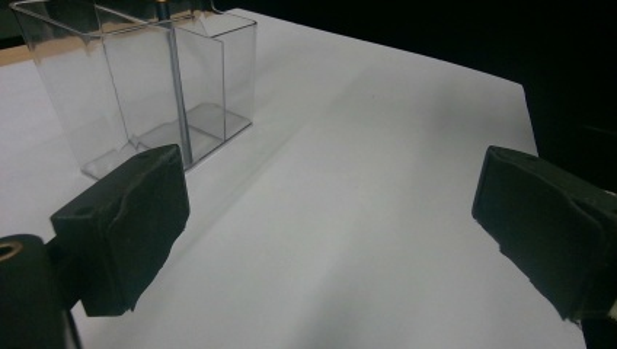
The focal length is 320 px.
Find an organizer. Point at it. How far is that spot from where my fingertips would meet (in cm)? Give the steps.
Where the fingertips would meet: pixel (337, 192), depth ~ 11.2 cm
Organizer: pixel (149, 76), depth ~ 16.3 cm
Forward = object depth - fingertip depth = 16.3 - 11.2 = 5.1 cm
Right of the fingertips ~ -9.3 cm
Down from the fingertips ~ -5.8 cm
Distance = sqrt(forward**2 + right**2 + down**2) = sqrt(5.1**2 + (-9.3)**2 + (-5.8)**2) = 12.1 cm
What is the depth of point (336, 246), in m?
0.19
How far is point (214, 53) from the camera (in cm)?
20.0
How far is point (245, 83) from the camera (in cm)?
24.7
